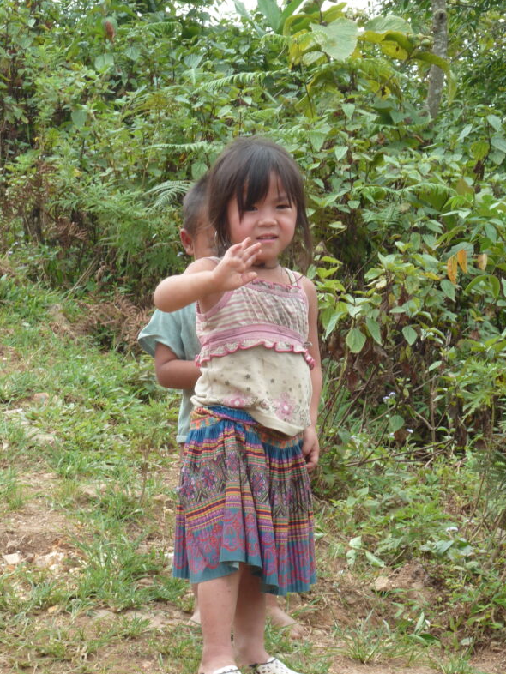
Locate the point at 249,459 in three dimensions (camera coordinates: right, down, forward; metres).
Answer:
(-0.01, 0.31, 2.43)

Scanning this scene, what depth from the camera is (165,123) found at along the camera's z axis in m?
5.86

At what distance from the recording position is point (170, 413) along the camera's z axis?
451cm

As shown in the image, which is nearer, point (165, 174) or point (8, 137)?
point (165, 174)

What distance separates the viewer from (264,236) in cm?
244

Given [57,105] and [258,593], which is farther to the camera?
[57,105]

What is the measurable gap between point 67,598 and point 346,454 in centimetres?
144

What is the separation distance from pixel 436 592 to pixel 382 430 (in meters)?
1.27

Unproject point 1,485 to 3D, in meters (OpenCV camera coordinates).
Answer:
(-0.95, 0.56, 3.60)

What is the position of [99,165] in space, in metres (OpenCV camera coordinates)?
(-1.00, -1.12, 6.31)

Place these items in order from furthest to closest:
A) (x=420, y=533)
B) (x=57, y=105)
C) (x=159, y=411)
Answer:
(x=57, y=105) → (x=159, y=411) → (x=420, y=533)

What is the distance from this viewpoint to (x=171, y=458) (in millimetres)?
4183

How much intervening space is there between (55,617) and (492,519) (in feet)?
4.80

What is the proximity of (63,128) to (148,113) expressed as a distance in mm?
890

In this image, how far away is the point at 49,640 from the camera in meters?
2.63

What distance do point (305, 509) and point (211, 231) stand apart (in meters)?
0.81

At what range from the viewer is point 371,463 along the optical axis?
4015 mm

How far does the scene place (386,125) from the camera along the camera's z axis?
5705 millimetres

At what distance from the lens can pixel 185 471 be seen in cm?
249

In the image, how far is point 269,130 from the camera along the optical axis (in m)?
5.25

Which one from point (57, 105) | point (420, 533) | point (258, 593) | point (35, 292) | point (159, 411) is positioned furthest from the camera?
point (57, 105)

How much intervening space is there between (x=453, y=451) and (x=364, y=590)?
45.8 inches
